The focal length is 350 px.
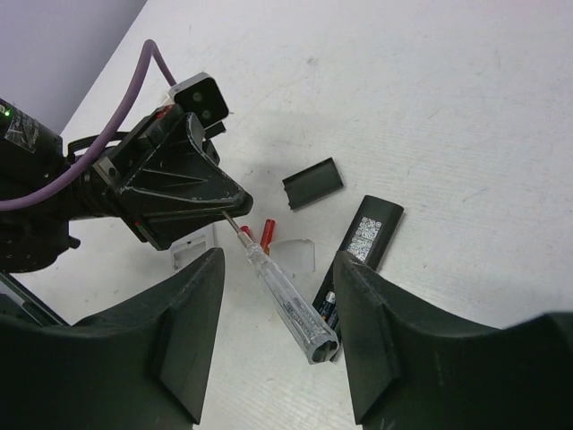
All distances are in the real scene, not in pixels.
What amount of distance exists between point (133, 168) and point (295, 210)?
183mm

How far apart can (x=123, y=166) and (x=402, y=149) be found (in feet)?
0.85

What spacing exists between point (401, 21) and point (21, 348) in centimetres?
48.9

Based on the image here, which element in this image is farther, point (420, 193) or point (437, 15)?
point (437, 15)

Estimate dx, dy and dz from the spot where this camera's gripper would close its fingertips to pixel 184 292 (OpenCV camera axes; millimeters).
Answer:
(-24, 2, -54)

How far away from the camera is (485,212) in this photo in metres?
0.30

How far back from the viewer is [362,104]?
15.67 inches

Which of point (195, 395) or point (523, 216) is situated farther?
point (523, 216)

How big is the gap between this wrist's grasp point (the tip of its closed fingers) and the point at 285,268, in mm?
209

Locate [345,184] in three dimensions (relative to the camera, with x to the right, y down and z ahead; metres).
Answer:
(0.063, -0.030, 0.366)

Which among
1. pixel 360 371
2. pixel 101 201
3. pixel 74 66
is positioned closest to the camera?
pixel 360 371

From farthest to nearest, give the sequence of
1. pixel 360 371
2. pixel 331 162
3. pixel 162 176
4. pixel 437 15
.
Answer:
pixel 437 15, pixel 331 162, pixel 162 176, pixel 360 371

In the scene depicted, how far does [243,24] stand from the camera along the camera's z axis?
1.842 ft

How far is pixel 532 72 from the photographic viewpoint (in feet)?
1.08

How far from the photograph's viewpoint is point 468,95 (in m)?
0.35

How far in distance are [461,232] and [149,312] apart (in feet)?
0.94

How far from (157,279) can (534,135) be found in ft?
1.37

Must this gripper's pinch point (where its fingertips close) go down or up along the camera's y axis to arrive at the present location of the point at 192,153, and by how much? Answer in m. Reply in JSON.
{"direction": "up", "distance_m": 0.063}

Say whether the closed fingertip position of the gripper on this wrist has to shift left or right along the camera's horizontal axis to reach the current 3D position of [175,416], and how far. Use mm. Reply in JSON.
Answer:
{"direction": "left", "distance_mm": 22}

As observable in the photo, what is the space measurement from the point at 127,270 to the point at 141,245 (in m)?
0.04

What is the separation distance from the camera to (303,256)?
35.2 cm

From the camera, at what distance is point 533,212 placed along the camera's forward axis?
283 mm

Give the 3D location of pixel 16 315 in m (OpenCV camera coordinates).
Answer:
(-0.367, 0.139, 0.477)

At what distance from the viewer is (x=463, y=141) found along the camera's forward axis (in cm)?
33.1

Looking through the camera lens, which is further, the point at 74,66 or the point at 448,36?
the point at 74,66

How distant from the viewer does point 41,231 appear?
0.29 metres

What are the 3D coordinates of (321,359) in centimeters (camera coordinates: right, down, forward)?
(1.4, 5.3, 12.8)
